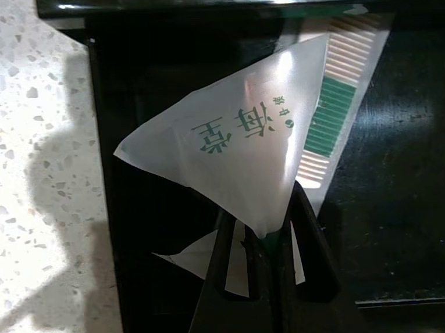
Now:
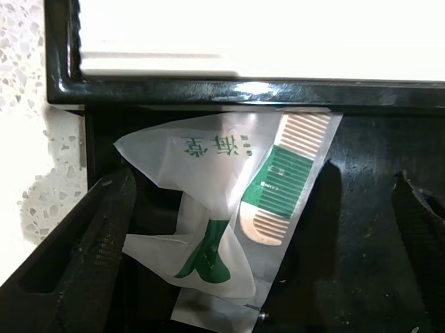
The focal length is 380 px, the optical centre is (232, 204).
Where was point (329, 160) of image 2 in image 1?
[374, 87]
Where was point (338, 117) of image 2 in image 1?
[386, 32]
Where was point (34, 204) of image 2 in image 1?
[47, 156]
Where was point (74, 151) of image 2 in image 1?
[84, 94]
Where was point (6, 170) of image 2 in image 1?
[14, 120]
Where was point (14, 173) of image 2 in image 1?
[23, 123]
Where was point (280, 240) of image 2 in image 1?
[318, 183]
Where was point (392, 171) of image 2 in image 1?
out of view
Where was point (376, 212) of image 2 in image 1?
[429, 147]
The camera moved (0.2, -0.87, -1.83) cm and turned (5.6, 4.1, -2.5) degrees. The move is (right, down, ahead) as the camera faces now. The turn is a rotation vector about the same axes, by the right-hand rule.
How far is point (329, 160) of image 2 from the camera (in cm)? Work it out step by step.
Same point in image 1: (374, 87)
Lens distortion: small
Corrected for the turn = (374, 87) rotated by (-5.6, -4.1, 2.5) degrees = (345, 134)
Disparity in y = 134 − 160 = -26 px
Pixels from centre = 134 − 204 = -70 px
Depth = (focal length × move down − pixels from centre × move ahead) ÷ disparity = (380 × (-0.87) − (-70) × (-1.83)) ÷ (-26) = (-330.6 − 128.1) ÷ (-26) = -458.7 ÷ (-26) = 17.6 cm
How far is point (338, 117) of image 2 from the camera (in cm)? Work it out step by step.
Same point in image 1: (386, 32)
Lens distortion: small
Corrected for the turn = (386, 32) rotated by (-5.6, -4.1, 2.5) degrees = (356, 85)
Disparity in y = 85 − 117 = -32 px
Pixels from centre = 85 − 204 = -119 px
Depth = (focal length × move down − pixels from centre × move ahead) ÷ disparity = (380 × (-0.87) − (-119) × (-1.83)) ÷ (-32) = (-330.6 − 217.77) ÷ (-32) = -548.37 ÷ (-32) = 17.1 cm
